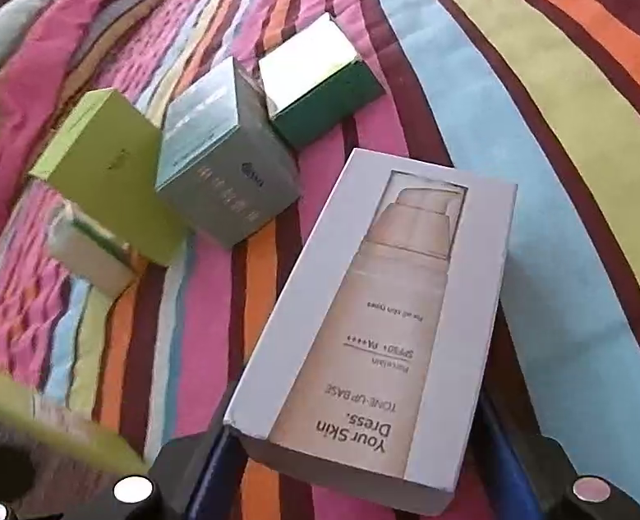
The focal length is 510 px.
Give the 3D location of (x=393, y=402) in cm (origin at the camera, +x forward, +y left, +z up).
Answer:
(9.2, -1.4, -2.7)

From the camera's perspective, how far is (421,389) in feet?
0.31

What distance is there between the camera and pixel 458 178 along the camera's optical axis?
12.8cm

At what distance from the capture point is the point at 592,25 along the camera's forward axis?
17.7 centimetres

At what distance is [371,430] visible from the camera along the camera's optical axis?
8.9cm

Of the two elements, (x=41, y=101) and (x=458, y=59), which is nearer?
(x=458, y=59)

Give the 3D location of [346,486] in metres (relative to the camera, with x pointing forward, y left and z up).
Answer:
(0.097, -0.005, -0.047)

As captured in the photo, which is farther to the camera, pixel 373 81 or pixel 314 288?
pixel 373 81

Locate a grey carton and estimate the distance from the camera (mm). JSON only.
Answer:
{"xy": [379, 324], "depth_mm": 103}

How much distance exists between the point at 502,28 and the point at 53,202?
477 mm

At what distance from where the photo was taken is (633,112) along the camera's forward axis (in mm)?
143

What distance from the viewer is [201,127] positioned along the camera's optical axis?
0.21 metres

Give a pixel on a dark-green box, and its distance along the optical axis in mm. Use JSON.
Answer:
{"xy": [322, 78], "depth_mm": 223}

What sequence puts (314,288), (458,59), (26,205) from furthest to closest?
(26,205) → (458,59) → (314,288)

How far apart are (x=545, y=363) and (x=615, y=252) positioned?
38mm

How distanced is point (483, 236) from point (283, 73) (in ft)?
0.57

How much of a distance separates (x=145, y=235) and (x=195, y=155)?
7.3cm

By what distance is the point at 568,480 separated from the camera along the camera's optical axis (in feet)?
0.24

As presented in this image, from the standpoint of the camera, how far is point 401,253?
113mm
